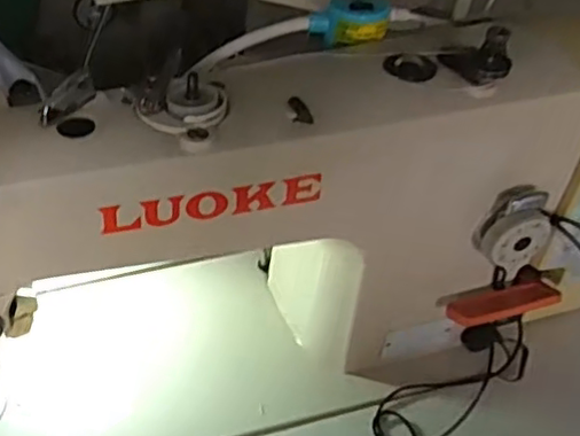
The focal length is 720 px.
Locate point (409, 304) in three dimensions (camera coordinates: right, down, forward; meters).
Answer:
(0.083, 0.064, 0.548)

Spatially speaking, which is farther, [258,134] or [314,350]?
[314,350]

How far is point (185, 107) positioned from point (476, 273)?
0.261 metres

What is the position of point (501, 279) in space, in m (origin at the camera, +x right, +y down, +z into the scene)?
(0.145, 0.045, 0.554)

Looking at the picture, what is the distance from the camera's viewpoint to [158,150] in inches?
15.10

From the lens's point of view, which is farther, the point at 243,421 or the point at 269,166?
the point at 243,421

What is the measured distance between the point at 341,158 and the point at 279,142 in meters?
0.041

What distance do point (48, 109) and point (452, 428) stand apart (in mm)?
350

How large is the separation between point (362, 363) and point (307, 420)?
0.064m

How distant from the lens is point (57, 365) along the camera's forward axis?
53.6 cm

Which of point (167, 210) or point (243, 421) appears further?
point (243, 421)

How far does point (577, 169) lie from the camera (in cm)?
50.0

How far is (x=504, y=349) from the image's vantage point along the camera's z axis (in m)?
0.586

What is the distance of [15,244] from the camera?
36.8cm

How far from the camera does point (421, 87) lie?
451mm

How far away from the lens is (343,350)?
54.7 centimetres

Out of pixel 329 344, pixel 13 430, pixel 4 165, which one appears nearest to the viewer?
pixel 4 165

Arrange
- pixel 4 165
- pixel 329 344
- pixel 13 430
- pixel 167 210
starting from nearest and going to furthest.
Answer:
pixel 4 165 → pixel 167 210 → pixel 13 430 → pixel 329 344

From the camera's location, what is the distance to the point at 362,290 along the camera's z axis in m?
0.511

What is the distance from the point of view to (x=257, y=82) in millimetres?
432

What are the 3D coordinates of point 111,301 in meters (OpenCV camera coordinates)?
(-0.153, 0.072, 0.599)

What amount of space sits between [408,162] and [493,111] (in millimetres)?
55

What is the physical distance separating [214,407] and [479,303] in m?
0.201
